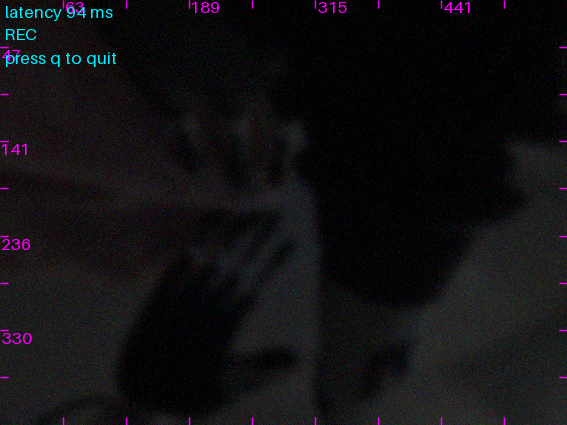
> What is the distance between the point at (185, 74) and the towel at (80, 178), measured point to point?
Best guess: 96 mm.
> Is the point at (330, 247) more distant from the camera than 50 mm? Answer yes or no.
yes
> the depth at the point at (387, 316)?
It's 82 mm away.
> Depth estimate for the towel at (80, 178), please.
Roughly 130 mm.
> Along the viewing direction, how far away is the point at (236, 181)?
About 183 mm from the camera.
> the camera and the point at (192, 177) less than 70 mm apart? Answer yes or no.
no
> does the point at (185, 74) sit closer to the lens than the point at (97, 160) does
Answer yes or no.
yes
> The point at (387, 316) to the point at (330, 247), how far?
Best guess: 27 mm.
